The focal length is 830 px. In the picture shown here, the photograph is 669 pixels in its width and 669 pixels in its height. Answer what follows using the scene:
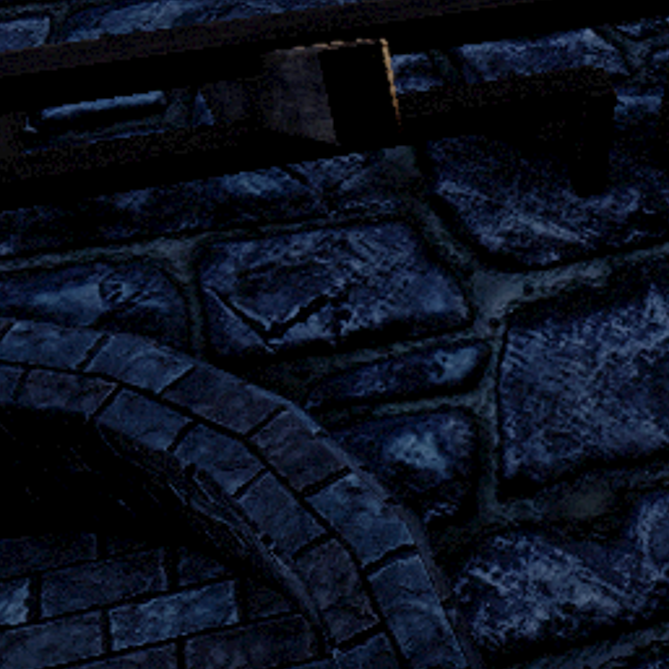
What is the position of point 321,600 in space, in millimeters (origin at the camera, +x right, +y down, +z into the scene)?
(-26, 659, 2050)

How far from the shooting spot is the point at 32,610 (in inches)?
126

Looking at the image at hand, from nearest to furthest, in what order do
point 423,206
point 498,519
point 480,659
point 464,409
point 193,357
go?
point 480,659 → point 498,519 → point 464,409 → point 193,357 → point 423,206

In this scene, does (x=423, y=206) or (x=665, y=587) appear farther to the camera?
(x=423, y=206)

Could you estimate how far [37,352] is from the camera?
2.68m

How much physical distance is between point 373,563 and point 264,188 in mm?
1500

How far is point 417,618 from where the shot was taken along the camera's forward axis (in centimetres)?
199

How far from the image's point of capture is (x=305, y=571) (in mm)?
2097

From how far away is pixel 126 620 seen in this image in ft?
10.2

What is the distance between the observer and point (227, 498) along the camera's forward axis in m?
2.29

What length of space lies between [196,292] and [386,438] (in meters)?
0.84

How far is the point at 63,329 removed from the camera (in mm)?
2724

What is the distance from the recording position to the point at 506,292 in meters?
2.64

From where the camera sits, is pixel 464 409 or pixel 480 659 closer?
pixel 480 659

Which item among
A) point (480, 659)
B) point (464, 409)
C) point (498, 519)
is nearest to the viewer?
point (480, 659)

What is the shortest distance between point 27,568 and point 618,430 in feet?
7.38

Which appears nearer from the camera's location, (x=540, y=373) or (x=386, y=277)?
(x=540, y=373)

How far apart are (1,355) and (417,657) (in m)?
1.52

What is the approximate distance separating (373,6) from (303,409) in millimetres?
1106

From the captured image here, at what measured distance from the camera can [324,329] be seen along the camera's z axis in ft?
8.75

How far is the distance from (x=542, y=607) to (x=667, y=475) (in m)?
0.52

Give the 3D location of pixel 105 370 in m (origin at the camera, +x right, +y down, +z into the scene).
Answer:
(-0.62, 0.12, 2.60)

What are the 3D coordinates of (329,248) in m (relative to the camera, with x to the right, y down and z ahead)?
(0.01, -0.27, 2.87)
